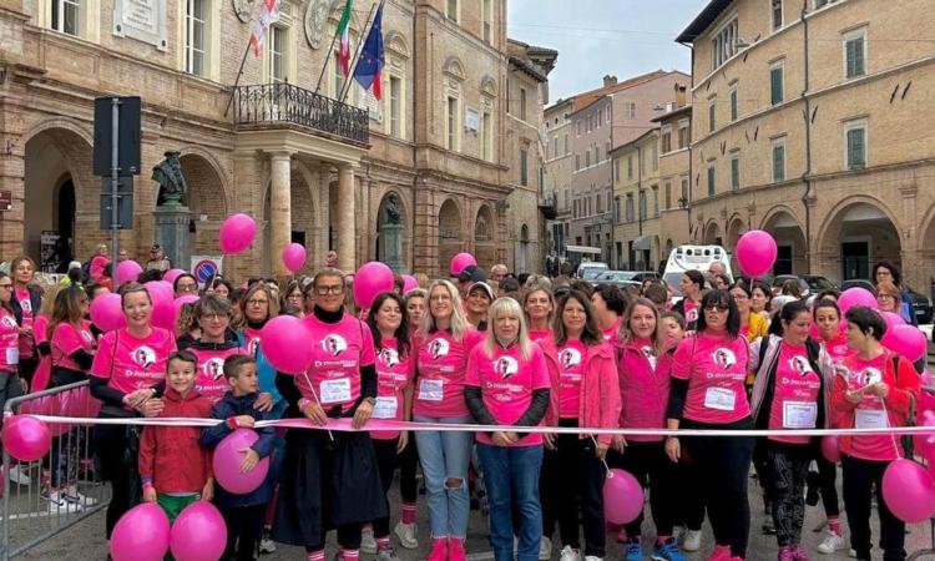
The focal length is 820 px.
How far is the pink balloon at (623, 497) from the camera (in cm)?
558.2
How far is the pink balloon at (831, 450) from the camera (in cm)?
560.2
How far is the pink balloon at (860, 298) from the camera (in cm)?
762.5
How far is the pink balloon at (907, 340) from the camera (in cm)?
612.1
